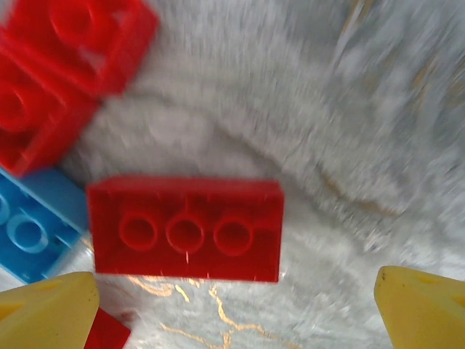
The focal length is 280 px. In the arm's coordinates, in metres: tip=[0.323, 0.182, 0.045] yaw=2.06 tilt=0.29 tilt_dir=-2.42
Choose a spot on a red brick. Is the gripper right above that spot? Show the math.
Red brick: at (185, 229)
Spot straight below the gripper: (237, 273)
Gap right in the picture ≈ -0.018 m
Gap up in the picture ≈ 0.015 m
Picture right, in the arm's axes = (cos(yaw), sin(yaw)) = (cos(2.06), sin(2.06)) = (-0.470, 0.883)
Picture up, in the arm's axes = (-sin(yaw), cos(yaw)) = (-0.883, -0.470)
Move = gap right · picture right + gap up · picture up = -0.018 · (-0.470, 0.883) + 0.015 · (-0.883, -0.470) = (-0.005, -0.023) m
Goal = tip + move = (0.323, 0.182) + (-0.005, -0.023) = (0.318, 0.159) m
Length of the move = √((-0.005)² + (-0.023)²) = 0.024 m
Lined up (within 0.02 m)? 0.024 ≥ 0.02, so no
